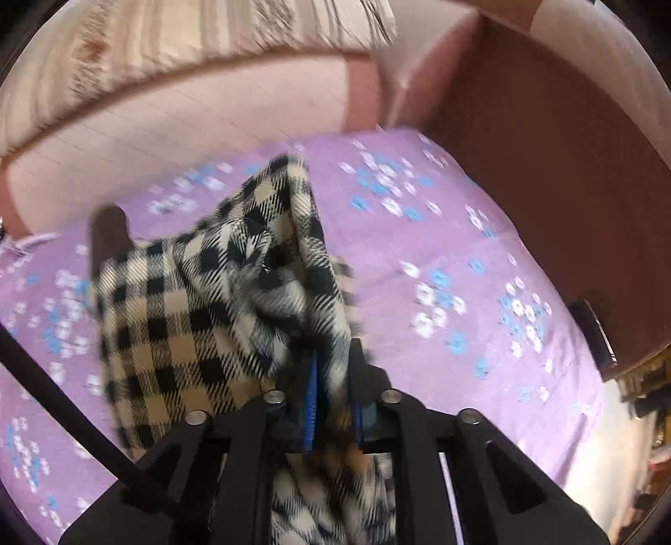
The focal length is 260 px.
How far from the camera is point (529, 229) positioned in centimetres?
38.5

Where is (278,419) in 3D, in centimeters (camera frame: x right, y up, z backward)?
(-1.6, -4.0, -6.6)

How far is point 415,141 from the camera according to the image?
1.529 ft

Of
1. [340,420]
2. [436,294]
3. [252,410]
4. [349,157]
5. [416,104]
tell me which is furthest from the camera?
[416,104]

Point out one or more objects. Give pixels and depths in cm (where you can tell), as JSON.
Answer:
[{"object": "checked cloth", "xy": [201, 302]}, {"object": "brown armrest", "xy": [545, 159]}, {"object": "purple sheet", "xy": [440, 260], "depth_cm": 31.4}, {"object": "striped cushion", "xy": [201, 37]}]

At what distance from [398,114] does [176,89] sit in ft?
1.427

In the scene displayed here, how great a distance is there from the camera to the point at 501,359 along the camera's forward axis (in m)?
0.260

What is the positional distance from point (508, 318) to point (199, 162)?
0.511 m

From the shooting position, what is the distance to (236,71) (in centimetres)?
26.1

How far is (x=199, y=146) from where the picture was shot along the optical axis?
0.320m

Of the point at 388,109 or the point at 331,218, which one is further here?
the point at 388,109

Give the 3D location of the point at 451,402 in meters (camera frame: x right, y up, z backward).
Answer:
(0.123, -0.127, -0.229)

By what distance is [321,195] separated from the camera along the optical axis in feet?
1.084

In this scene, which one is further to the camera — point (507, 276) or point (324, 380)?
point (507, 276)

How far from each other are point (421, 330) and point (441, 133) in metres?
0.488

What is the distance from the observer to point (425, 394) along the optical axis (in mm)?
231

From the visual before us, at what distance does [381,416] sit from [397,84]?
57.0 centimetres

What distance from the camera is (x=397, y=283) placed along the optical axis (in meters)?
0.286
